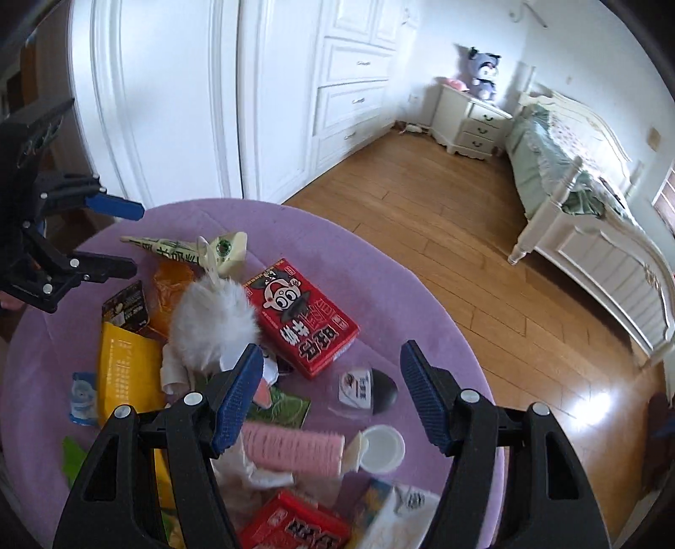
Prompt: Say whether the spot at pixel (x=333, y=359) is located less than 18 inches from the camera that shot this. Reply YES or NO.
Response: YES

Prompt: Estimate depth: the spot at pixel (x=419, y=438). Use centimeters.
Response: about 15.9 centimeters

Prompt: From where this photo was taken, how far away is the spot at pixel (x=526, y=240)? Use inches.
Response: about 40.2 inches

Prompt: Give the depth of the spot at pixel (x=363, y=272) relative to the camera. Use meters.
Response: about 0.238 meters

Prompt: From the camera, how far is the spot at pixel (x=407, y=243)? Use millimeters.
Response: about 1105 millimeters

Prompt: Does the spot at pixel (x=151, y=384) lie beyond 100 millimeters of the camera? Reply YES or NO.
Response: YES

